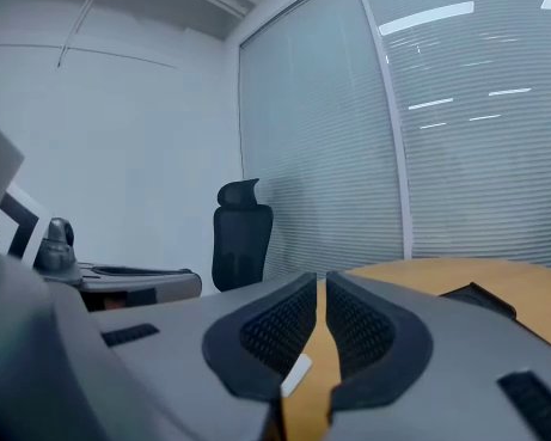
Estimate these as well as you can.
the spot at pixel (442, 37) distance from viewpoint = 0.282 m
the spot at pixel (317, 215) observed depth = 0.951 m
far object the spot at pixel (397, 89) vs the spot at pixel (207, 281) = the spot at pixel (207, 281)
distant one of the spot at pixel (312, 295), the spot at pixel (267, 121) = the spot at pixel (267, 121)
the spot at pixel (273, 320) depth from viewpoint = 0.078 m
line length the spot at pixel (317, 215) to the spot at pixel (312, 295) = 0.871 m
